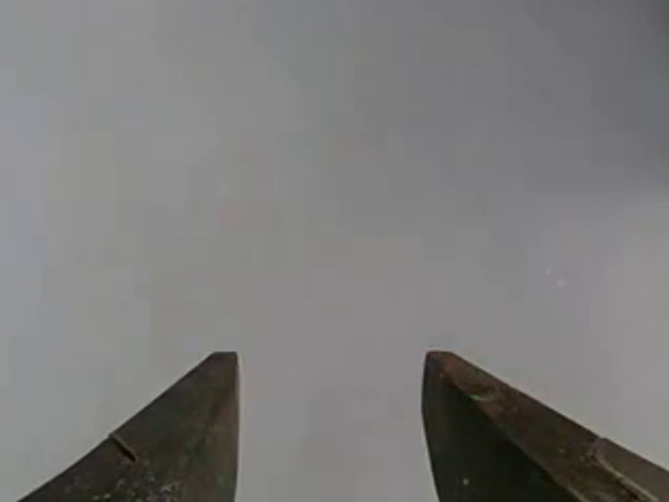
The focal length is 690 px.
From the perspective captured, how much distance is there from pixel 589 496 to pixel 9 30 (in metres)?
0.216

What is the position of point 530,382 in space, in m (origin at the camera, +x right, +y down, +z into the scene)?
(0.052, 0.035, 0.187)

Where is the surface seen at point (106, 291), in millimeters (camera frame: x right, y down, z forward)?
(-64, 11, 189)

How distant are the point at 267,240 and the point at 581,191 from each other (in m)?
0.092

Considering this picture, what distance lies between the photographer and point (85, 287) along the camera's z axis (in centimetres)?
18.9

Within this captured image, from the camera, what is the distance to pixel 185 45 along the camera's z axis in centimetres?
21.4

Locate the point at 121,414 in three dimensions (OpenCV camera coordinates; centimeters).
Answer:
(-5.7, 4.4, 17.9)

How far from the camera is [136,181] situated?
200mm

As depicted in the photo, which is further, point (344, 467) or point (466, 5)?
point (466, 5)

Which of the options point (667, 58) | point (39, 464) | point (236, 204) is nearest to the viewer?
point (39, 464)

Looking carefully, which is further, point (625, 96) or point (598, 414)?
point (625, 96)

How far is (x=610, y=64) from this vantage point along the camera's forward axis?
0.219 m

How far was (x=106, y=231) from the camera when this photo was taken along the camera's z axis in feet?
0.637

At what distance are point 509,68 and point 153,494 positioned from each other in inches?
7.36

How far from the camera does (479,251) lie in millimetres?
198

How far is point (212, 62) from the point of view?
0.697 ft

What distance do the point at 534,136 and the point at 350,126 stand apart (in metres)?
0.055

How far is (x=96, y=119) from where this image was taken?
0.672 feet

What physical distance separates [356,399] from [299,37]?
0.368 feet

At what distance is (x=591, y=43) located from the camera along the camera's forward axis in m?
0.221

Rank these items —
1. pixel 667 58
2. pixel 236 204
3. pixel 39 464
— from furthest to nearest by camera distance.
1. pixel 667 58
2. pixel 236 204
3. pixel 39 464

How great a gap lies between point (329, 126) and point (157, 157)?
2.04 inches
